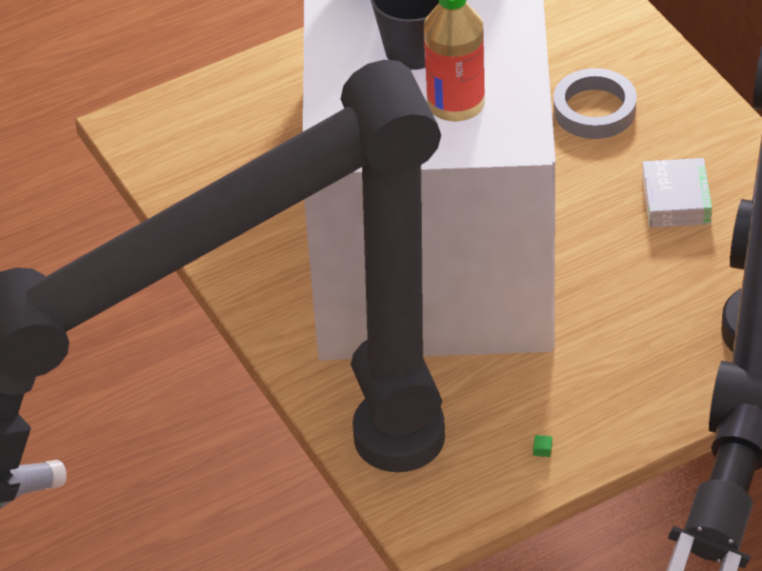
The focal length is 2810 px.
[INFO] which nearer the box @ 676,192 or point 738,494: point 738,494
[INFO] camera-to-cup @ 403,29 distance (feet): 10
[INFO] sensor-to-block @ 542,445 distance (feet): 10
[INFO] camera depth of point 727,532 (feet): 10
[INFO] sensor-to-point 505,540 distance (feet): 10
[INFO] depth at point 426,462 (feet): 10
